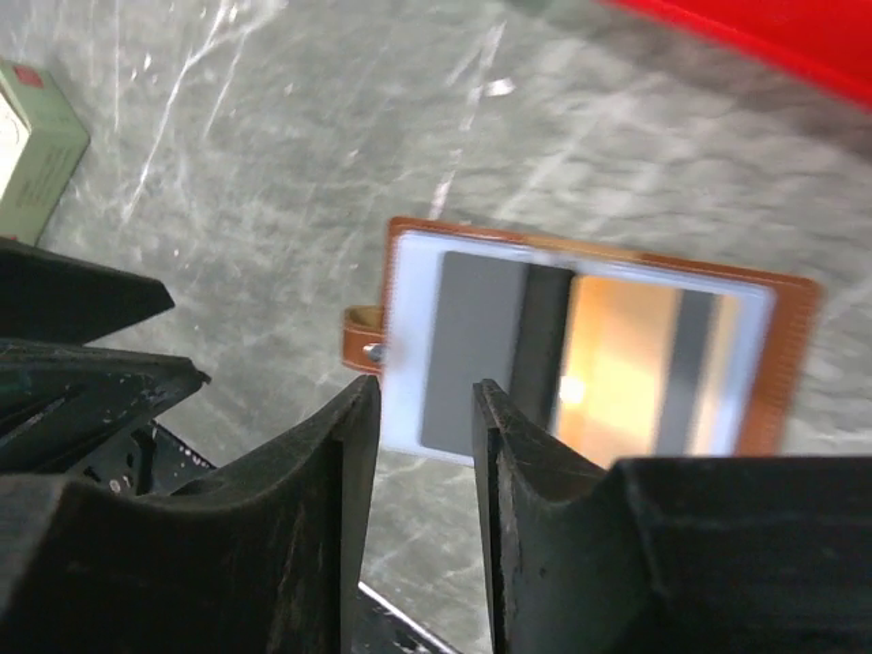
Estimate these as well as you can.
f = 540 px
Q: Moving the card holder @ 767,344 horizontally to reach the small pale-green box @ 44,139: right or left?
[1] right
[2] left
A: [2] left
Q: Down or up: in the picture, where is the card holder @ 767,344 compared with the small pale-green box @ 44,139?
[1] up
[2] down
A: [2] down
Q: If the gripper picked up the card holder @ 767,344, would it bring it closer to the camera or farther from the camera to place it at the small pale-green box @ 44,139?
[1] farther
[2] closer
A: [1] farther
